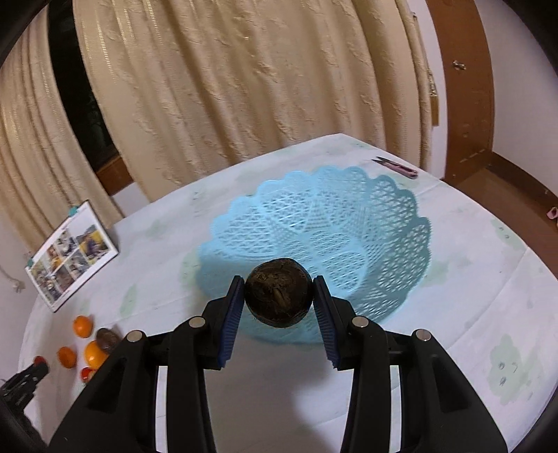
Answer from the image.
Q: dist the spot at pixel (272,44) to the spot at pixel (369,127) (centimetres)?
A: 46.8 centimetres
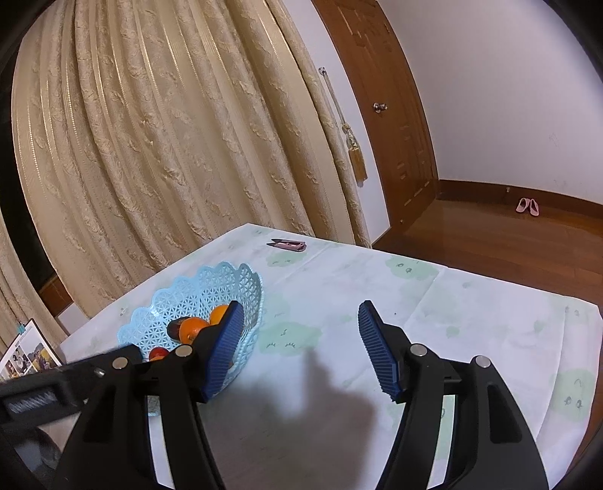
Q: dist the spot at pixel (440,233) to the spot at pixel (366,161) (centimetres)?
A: 82.3 centimetres
